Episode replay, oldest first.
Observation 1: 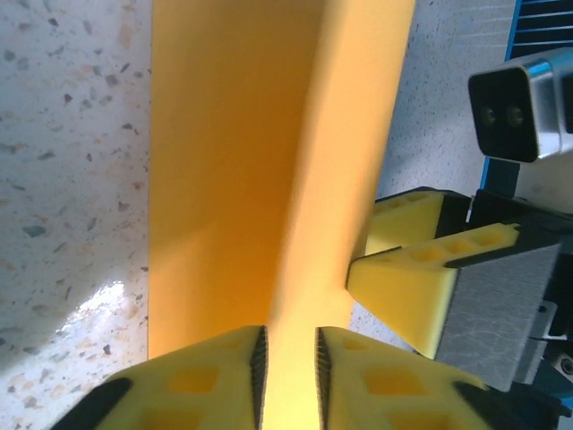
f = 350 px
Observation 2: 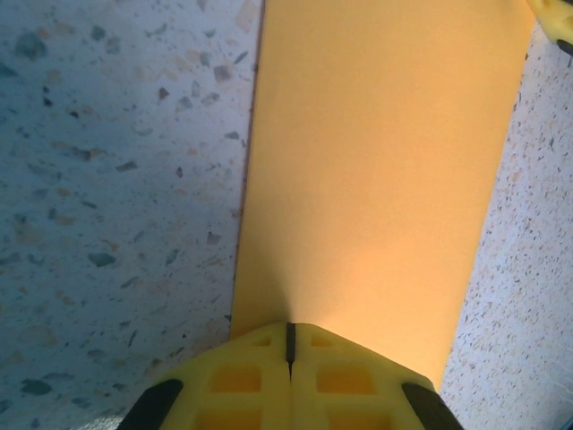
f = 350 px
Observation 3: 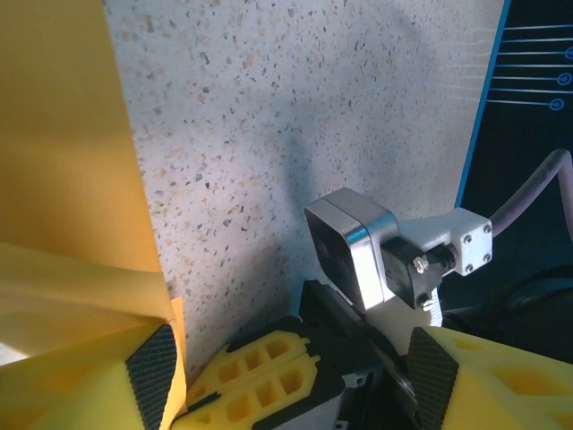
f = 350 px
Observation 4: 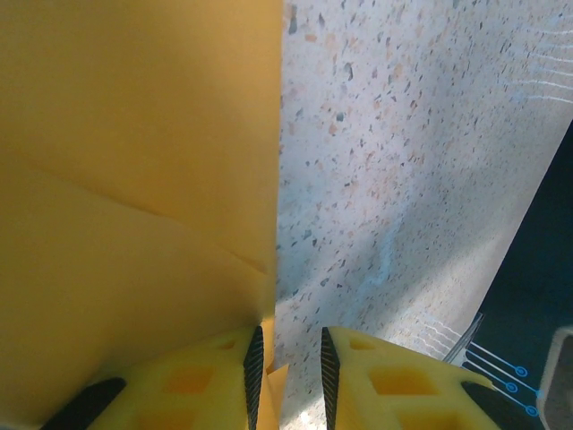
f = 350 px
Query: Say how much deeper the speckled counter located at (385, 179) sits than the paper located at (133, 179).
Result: Roughly 64 mm.
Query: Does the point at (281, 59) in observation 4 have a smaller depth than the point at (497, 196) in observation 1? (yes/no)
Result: Yes.
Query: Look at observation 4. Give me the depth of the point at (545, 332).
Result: Roughly 558 mm.
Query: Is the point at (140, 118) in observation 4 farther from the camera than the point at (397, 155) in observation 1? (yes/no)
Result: No.
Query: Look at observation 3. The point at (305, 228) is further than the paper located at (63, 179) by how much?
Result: Roughly 114 mm.
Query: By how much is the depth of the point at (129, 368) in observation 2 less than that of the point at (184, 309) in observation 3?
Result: 71 mm.
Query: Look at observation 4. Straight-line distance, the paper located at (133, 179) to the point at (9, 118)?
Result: Roughly 17 mm.
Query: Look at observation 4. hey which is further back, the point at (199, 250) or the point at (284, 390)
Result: The point at (284, 390).
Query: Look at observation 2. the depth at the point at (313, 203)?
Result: Roughly 86 mm.
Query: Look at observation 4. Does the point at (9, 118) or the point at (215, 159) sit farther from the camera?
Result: The point at (215, 159).
